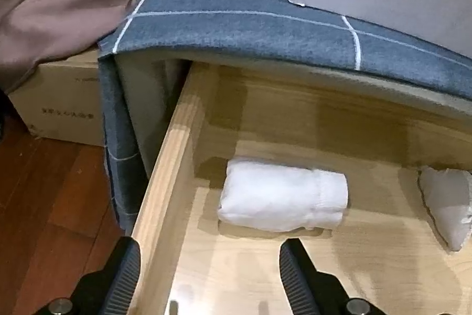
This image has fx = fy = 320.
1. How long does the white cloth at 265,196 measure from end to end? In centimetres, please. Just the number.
8.7
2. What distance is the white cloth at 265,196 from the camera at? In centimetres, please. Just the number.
21.4
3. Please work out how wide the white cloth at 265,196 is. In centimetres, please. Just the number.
4.7
